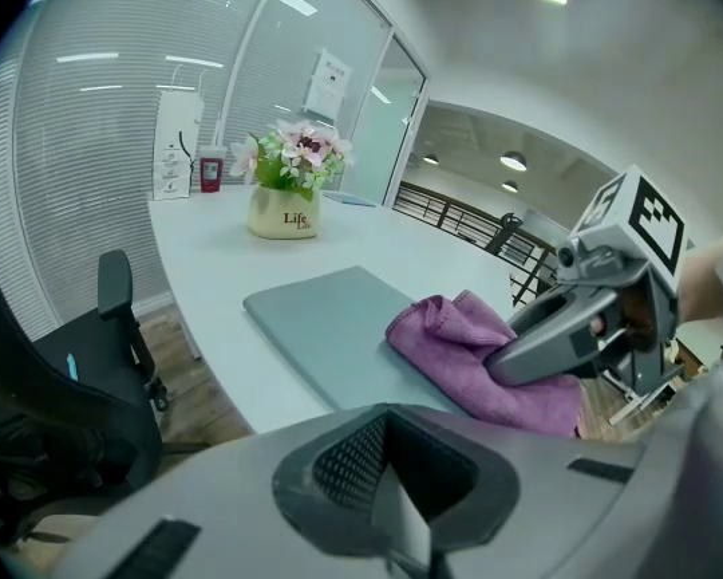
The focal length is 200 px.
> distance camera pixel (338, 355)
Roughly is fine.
That's 0.14 m.
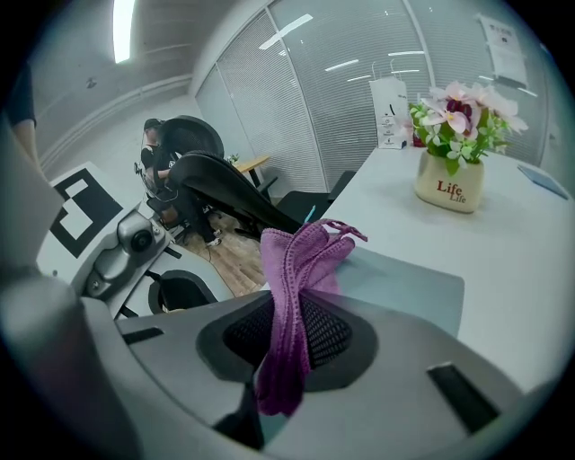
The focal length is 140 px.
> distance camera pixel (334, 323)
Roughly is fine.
That's 0.06 m.
